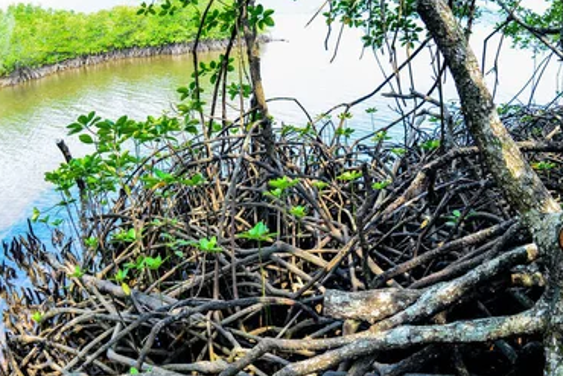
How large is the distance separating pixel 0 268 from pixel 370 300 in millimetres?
5935

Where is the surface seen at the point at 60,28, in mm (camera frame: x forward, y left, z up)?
(33518, 12405, 8967)

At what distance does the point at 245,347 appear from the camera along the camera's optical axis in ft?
11.7

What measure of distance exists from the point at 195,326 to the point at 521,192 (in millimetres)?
2354

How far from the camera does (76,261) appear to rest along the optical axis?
550 cm

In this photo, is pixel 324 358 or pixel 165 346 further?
pixel 165 346

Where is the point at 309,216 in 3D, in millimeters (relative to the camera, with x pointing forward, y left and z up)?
(4521, -230, -234)

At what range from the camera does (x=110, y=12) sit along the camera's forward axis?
37011 millimetres

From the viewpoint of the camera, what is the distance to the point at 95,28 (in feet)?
113

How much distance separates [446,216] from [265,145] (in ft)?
6.70

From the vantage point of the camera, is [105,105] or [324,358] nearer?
[324,358]

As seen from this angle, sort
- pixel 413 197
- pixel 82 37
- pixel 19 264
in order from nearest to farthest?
pixel 413 197 → pixel 19 264 → pixel 82 37

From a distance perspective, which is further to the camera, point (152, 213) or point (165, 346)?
point (152, 213)

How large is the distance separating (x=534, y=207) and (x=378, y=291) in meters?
0.77

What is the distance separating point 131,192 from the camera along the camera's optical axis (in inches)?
210

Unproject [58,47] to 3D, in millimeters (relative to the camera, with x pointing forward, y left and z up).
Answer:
(32674, 12194, 7663)

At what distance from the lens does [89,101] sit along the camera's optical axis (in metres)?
19.7

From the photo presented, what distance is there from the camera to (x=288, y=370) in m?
2.33

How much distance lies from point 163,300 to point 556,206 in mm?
2692

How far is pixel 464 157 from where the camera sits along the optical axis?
361 cm

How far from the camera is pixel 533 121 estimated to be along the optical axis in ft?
16.0

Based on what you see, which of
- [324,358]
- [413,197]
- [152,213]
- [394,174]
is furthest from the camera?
[152,213]

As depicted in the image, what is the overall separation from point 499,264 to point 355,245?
1.33 metres
